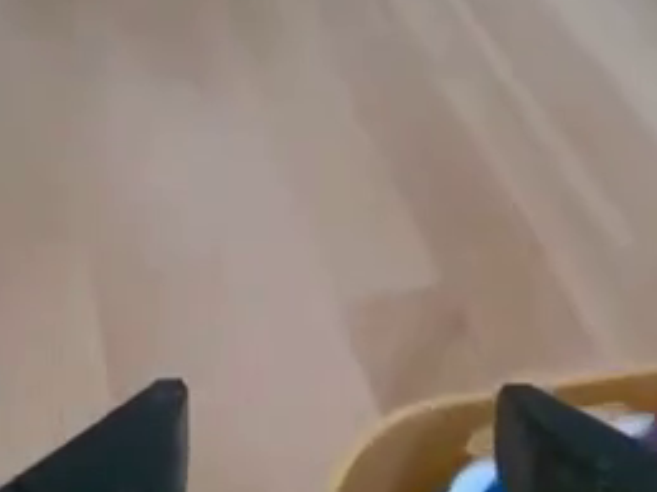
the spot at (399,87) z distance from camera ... 44 cm
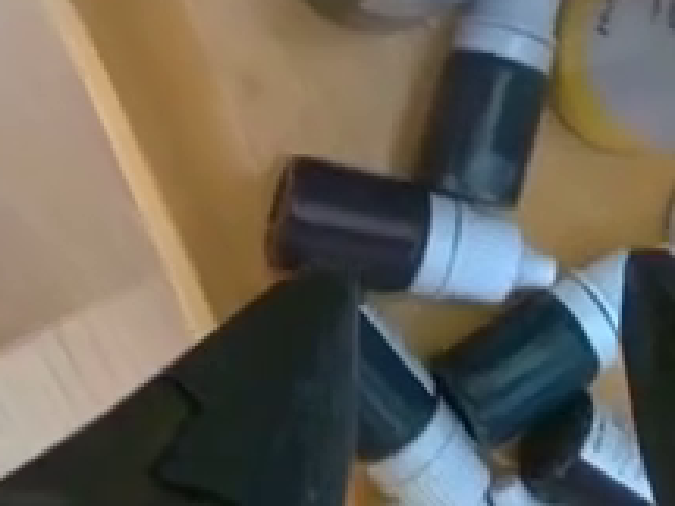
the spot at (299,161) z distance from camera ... 17 cm
